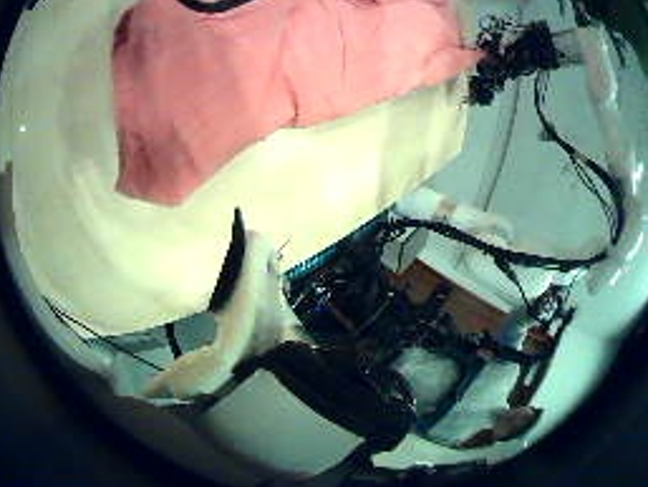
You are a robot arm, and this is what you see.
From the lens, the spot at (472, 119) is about 734 mm away.
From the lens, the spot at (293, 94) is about 120 mm away.
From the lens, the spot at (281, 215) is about 256 mm away.
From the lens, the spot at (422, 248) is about 1670 mm away.
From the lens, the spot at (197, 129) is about 81 mm away.
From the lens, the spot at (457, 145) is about 525 mm away.
